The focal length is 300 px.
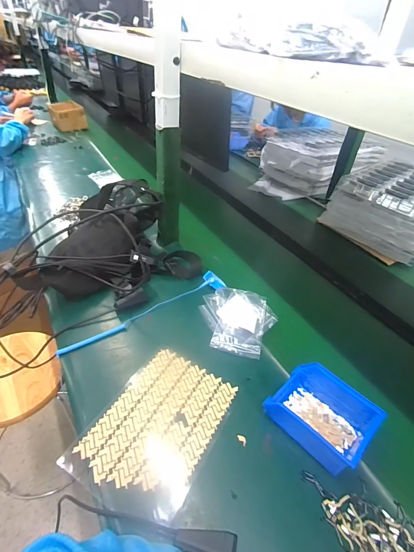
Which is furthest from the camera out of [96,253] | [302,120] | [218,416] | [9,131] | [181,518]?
[302,120]

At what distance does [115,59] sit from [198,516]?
2.073m

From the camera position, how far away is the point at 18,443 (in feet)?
3.540

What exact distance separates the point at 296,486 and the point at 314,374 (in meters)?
0.165

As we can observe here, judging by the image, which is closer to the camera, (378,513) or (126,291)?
(378,513)

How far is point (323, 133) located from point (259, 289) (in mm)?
960

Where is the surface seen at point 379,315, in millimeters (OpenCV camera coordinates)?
(404, 91, 705)

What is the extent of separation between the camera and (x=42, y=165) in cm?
124.2

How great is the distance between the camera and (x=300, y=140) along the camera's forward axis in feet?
3.934

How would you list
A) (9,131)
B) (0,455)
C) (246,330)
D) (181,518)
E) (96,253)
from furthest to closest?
(9,131), (0,455), (96,253), (246,330), (181,518)

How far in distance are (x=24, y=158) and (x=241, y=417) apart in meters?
1.410

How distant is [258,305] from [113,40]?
1.244 meters

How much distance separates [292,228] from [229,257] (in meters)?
0.408

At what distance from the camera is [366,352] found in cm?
73.6

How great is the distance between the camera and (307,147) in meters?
1.137

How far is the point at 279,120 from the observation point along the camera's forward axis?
1658mm

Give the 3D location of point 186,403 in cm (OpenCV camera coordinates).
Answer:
(-3.4, 21.5, 50.5)

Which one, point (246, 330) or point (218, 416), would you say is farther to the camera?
point (246, 330)

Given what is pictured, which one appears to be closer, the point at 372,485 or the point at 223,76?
the point at 372,485

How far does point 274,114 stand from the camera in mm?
1669

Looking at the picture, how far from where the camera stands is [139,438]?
0.461 m

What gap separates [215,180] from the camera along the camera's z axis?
1271mm

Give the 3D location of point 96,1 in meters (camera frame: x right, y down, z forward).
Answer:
(-0.486, -1.215, 1.330)
